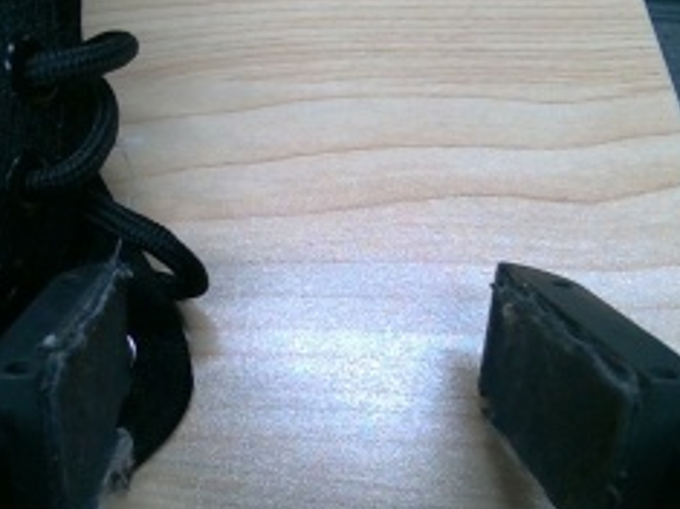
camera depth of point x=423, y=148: 6 inches
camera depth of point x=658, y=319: 5 inches
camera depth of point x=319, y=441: 4 inches
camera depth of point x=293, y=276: 5 inches
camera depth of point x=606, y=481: 3 inches
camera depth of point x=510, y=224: 5 inches
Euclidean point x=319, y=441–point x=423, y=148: 3 inches
